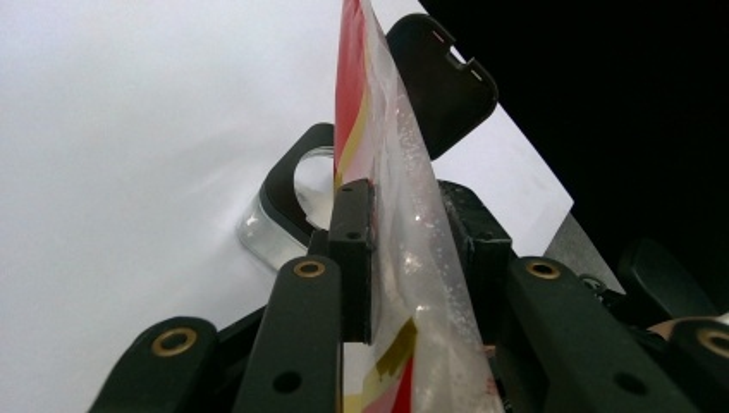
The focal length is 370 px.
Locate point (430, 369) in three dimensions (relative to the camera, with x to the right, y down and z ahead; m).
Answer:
(0.012, 0.029, 0.065)

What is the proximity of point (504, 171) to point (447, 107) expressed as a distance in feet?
0.840

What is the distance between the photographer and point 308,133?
227 mm

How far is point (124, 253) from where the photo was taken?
0.230 m

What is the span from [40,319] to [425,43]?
0.841 ft

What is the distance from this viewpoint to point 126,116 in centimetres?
25.7

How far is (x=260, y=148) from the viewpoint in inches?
11.81

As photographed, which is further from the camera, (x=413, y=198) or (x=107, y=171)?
(x=107, y=171)

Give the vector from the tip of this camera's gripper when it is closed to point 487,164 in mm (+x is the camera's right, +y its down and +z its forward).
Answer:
(131, -51, 318)

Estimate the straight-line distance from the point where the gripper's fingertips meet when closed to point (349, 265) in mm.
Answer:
32

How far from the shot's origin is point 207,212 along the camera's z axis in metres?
0.263

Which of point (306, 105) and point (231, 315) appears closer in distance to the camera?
point (231, 315)

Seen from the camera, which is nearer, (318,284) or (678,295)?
(318,284)

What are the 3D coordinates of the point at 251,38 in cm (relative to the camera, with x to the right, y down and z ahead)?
(-10.1, -15.0, 33.2)

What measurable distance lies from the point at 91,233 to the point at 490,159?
38.5 centimetres

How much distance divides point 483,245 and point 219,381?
57 mm

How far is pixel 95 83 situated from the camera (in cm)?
25.5

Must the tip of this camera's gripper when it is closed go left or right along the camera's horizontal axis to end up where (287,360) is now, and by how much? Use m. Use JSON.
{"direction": "left", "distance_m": 0.021}

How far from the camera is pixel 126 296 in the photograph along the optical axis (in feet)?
0.730

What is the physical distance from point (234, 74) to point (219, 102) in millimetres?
32

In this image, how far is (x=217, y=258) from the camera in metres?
0.256

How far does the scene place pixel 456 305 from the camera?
0.071m

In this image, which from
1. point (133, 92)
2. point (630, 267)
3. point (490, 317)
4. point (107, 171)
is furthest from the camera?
point (630, 267)

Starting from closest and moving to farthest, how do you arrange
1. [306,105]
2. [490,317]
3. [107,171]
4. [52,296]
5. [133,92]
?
[490,317]
[52,296]
[107,171]
[133,92]
[306,105]

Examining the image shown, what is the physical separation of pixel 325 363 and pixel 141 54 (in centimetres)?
30.9

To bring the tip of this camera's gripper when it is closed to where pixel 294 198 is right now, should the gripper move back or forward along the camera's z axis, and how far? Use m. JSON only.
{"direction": "forward", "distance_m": 0.096}

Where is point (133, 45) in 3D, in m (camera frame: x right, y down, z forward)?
(-0.173, -0.121, 0.277)
